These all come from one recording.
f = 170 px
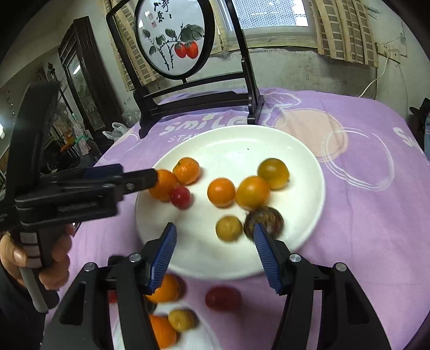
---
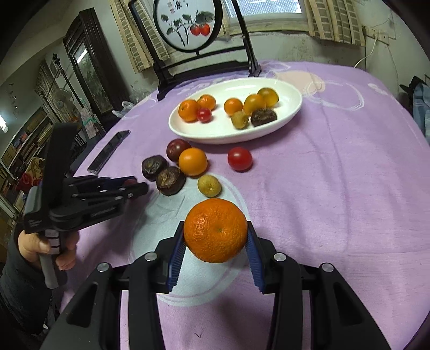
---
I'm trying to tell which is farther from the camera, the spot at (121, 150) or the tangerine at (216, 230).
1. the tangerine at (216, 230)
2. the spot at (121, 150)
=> 2.
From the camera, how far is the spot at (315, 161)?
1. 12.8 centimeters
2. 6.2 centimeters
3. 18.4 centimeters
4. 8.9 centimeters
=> 3.
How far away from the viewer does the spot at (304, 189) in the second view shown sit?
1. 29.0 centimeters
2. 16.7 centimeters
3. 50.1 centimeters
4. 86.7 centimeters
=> 2.
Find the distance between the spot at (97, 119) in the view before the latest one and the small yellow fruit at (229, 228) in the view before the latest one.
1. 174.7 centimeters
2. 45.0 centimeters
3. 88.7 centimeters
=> 1.
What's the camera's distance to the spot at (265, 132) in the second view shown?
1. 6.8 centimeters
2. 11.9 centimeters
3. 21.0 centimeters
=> 3.
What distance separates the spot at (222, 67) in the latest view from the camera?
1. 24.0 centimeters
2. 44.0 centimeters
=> 2.
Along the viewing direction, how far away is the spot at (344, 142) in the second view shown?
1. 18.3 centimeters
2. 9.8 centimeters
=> 1.
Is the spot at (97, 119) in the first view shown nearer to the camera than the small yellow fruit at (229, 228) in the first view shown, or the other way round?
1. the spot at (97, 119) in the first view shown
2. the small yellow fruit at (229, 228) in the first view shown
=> 2.
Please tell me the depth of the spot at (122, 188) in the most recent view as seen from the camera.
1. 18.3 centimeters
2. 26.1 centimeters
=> 1.
